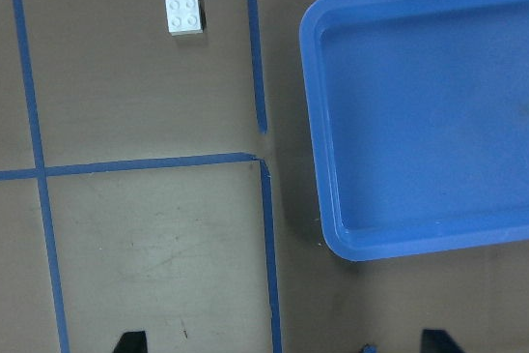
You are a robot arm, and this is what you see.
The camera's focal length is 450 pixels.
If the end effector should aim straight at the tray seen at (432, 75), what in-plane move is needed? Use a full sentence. In the wrist camera view, aligning the jaws with the tray takes a move of 17.4 cm right and 12.4 cm up.
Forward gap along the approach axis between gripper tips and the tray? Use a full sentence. The axial distance from the jaws to the tray is 32.4 cm.
